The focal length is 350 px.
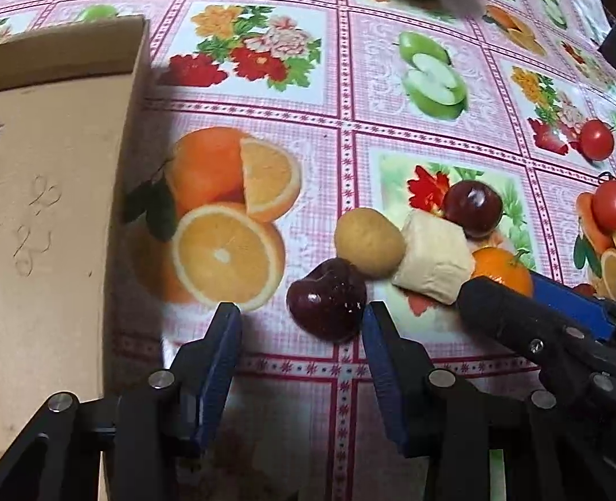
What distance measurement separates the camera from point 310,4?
8.48 inches

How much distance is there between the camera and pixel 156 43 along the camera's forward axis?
0.598 feet

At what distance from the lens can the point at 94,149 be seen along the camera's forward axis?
14.4 centimetres

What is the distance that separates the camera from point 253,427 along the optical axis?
117 mm

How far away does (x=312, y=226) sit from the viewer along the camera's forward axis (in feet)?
0.495

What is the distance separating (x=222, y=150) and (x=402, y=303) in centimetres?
10.7

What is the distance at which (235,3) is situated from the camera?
0.205 m

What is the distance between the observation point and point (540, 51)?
10.02 inches

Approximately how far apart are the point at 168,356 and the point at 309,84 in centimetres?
15.7

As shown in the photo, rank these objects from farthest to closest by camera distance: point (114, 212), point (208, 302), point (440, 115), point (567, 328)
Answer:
point (440, 115) > point (208, 302) > point (114, 212) > point (567, 328)

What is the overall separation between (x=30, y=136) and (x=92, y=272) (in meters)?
0.094

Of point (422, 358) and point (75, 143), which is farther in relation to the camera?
point (75, 143)

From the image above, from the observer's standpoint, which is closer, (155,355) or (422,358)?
(422,358)

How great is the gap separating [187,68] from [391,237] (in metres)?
0.150

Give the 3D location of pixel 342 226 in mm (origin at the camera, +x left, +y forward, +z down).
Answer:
(-13, 134, -9)

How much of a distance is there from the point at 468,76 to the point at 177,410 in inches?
10.07

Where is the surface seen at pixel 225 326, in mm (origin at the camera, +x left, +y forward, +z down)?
(25, 107, 24)

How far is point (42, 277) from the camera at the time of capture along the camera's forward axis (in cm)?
11.7

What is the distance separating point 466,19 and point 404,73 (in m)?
0.131

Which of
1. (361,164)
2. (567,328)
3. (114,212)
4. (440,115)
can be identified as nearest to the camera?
(567,328)

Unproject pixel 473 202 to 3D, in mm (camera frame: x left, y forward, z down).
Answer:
(-73, 144, -20)

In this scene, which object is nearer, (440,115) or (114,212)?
(114,212)

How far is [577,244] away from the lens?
0.566 feet
